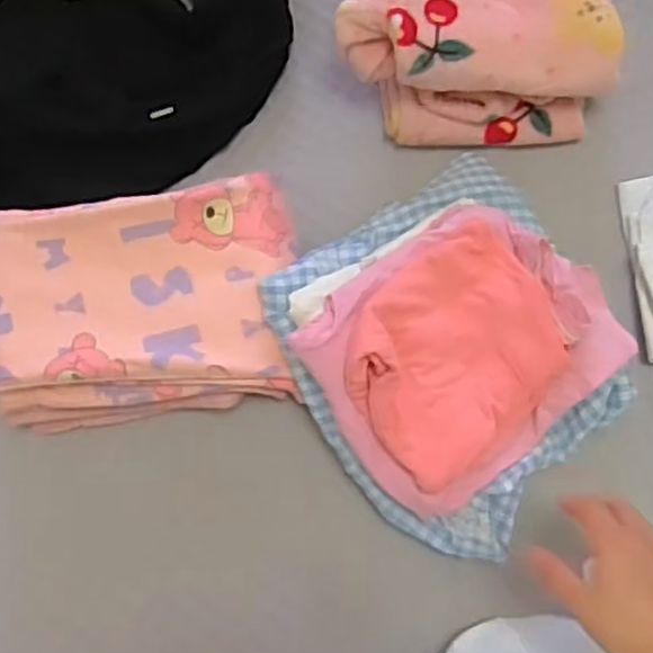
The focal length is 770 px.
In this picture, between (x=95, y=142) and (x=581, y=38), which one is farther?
(x=95, y=142)

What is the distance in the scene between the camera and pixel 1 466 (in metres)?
0.76

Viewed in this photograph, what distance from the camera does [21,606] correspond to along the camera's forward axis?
73.2cm

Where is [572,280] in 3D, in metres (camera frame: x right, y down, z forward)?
(0.217, -0.040, 0.653)

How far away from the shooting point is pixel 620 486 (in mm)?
711

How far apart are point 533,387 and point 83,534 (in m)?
0.43

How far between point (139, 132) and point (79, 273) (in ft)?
0.60

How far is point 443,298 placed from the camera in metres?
0.65

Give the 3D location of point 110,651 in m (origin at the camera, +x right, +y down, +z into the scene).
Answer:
(-0.181, 0.279, 0.714)

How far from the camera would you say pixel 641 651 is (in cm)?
45.0

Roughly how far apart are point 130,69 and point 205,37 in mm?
81

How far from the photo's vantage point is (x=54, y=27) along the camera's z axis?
807 millimetres

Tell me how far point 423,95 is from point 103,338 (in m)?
0.37

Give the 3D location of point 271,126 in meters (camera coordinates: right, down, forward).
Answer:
(-0.054, -0.210, 0.810)

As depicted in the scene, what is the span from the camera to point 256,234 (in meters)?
0.69

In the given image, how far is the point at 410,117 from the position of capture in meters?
0.75

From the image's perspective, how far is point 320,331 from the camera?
621 mm

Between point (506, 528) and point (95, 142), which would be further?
point (95, 142)

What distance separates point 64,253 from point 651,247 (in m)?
0.53

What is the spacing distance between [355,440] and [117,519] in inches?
9.61
